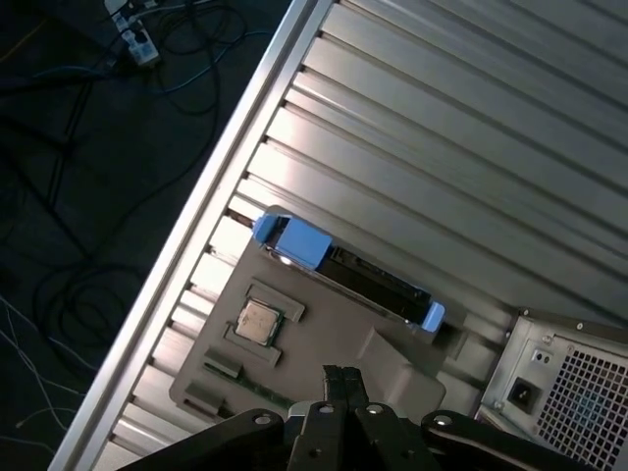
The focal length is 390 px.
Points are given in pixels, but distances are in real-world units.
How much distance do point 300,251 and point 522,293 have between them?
27.3cm

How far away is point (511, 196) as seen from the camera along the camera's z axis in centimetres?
38.3

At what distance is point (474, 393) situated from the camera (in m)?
0.374

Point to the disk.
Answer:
(364, 281)

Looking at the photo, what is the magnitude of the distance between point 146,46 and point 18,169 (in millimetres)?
541

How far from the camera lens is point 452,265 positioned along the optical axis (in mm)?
378

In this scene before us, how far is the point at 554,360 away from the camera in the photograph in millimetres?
323

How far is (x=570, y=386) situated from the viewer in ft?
0.972

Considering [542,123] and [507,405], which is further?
[542,123]

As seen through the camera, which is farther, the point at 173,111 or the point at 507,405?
the point at 173,111

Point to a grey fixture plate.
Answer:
(325, 335)

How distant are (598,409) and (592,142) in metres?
0.261

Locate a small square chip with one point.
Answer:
(261, 319)

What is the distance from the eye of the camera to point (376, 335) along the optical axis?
1.163ft

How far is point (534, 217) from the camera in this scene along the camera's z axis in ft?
1.255

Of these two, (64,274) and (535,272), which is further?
(64,274)

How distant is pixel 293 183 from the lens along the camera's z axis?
1.234 ft

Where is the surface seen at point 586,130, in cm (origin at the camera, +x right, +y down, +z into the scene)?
(27.5, -11.2, 38.8)

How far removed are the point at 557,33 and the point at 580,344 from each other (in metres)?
0.309

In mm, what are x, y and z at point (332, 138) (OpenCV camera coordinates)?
(18, -99, 379)
